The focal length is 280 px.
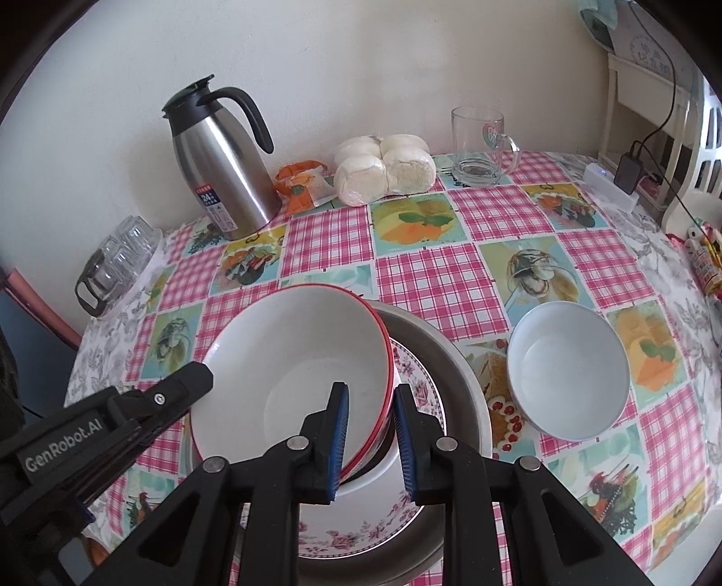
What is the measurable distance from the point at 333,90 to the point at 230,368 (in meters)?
0.49

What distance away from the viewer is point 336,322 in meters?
0.15

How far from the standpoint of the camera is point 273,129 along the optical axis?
0.42 m

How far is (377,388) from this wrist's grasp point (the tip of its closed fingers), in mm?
11

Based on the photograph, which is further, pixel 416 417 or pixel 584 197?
pixel 584 197

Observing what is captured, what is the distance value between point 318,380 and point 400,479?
90mm

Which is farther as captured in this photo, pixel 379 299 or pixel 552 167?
pixel 552 167

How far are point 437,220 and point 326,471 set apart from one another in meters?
0.34

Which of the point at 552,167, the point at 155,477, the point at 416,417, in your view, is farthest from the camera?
the point at 552,167

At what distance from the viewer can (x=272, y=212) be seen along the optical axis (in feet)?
1.41

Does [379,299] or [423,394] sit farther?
[379,299]

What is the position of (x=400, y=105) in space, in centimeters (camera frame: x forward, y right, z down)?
(39.9, 6.3, -39.4)

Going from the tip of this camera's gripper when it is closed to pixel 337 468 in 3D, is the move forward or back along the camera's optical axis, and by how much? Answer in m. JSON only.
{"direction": "back", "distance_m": 0.055}

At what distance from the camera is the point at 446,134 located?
0.45 m

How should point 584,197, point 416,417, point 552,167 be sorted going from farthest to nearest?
point 552,167 → point 584,197 → point 416,417

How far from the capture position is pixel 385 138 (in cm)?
37.6

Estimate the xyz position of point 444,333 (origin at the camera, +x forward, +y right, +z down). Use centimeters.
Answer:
(25.9, 7.6, 1.5)

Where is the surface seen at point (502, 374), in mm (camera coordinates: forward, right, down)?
(226, 123, 51)

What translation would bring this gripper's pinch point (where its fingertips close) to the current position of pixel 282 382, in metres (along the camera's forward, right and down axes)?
(0.035, -0.053, 0.004)

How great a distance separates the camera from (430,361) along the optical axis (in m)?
0.20

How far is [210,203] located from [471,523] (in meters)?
0.47

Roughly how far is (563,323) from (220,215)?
0.48m

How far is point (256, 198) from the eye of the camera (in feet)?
1.29

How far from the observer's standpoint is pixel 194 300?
14.41 inches

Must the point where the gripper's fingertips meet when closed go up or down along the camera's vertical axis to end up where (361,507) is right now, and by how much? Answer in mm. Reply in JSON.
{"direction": "down", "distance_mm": 93}

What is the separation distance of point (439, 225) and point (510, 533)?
0.34 metres

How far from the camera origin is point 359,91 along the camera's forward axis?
0.37 meters
